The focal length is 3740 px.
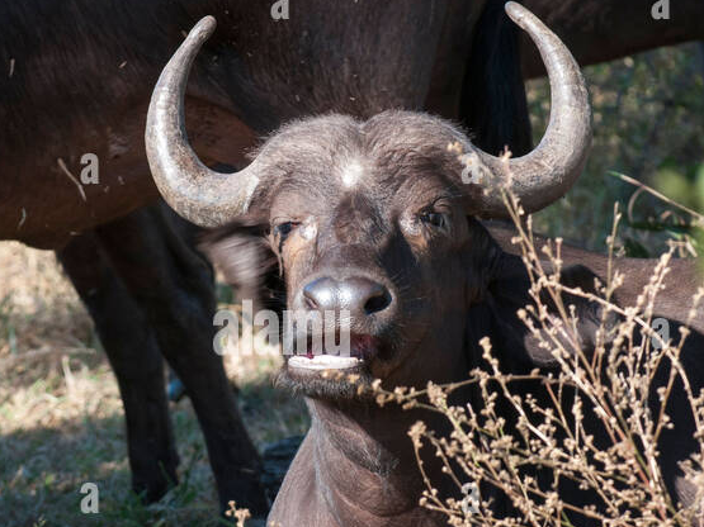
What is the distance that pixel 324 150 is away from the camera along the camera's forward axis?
8.28 meters

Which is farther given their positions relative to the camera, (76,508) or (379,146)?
(76,508)

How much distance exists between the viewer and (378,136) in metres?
8.28

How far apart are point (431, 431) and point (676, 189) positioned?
1.33m

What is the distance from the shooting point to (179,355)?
505 inches

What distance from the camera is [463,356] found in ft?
28.3

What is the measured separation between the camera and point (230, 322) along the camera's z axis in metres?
13.7

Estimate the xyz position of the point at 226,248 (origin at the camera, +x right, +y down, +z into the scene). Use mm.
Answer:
(-287, -33, 8557)

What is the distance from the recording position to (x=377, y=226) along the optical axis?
26.1 ft

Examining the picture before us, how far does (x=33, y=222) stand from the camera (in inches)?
426

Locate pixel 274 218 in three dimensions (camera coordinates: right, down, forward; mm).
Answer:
(-171, -100, 8280)

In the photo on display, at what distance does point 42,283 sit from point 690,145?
327 centimetres

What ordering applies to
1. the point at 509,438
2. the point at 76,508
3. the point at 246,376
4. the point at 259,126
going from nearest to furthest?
the point at 509,438 → the point at 259,126 → the point at 76,508 → the point at 246,376

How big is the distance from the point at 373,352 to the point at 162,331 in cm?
522

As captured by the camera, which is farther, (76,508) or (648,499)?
(76,508)

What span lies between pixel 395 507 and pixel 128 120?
2028mm

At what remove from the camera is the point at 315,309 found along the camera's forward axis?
765 centimetres

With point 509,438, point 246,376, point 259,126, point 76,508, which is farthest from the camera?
point 246,376

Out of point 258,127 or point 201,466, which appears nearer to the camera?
point 258,127

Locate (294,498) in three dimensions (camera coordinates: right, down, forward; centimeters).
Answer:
(-14, 58, 921)

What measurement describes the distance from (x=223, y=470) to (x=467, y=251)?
14.0ft

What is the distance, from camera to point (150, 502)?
12937mm

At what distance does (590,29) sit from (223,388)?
1.80m
